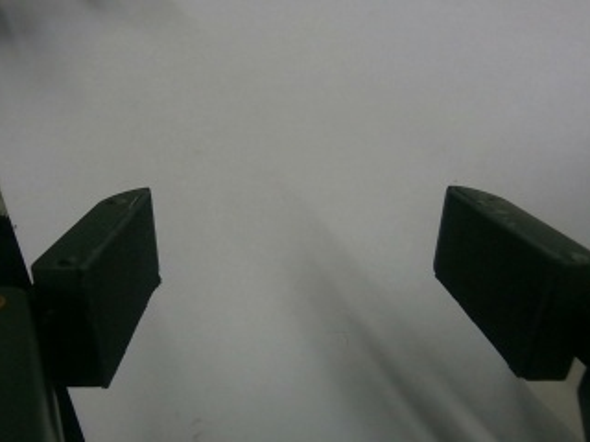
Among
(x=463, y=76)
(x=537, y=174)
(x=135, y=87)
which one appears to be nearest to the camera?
(x=537, y=174)

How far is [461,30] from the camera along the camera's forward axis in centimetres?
23.7

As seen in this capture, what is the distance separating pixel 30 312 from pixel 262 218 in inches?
5.03

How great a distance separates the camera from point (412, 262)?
16.6 cm

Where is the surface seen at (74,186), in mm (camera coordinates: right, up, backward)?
(-122, 19, -214)

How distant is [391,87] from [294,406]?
0.167 metres

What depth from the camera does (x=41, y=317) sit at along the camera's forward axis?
0.066 m

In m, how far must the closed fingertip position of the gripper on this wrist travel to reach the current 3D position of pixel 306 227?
0.068

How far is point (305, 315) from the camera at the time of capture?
160 millimetres

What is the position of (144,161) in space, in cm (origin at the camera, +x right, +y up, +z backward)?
(-8.3, 3.3, -21.6)

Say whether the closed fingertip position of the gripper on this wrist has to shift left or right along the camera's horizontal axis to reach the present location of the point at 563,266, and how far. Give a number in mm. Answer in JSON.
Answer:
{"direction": "right", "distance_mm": 45}

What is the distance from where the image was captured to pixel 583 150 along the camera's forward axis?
184 mm

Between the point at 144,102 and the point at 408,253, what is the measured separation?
181 mm

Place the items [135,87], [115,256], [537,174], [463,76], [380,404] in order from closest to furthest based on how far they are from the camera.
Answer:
[115,256]
[380,404]
[537,174]
[463,76]
[135,87]

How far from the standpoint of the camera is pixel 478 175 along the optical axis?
0.601ft

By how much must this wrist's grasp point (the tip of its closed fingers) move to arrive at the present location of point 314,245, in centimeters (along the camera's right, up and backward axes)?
(0.7, -0.4, -6.3)

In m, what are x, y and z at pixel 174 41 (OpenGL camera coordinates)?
(-0.084, 0.125, -0.272)

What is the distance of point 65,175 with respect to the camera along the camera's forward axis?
220mm

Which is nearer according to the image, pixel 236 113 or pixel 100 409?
pixel 100 409

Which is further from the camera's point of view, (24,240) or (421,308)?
(24,240)

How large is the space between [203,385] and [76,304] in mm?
97

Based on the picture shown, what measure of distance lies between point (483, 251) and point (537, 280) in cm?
1.5

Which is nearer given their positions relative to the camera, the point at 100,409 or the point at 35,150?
the point at 100,409

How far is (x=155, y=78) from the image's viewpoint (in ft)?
0.830

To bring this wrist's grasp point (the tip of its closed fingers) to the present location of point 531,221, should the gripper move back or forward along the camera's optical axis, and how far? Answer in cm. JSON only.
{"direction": "back", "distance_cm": 2.7}

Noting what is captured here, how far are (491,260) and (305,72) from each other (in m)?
0.179

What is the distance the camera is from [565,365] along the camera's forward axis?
77 millimetres
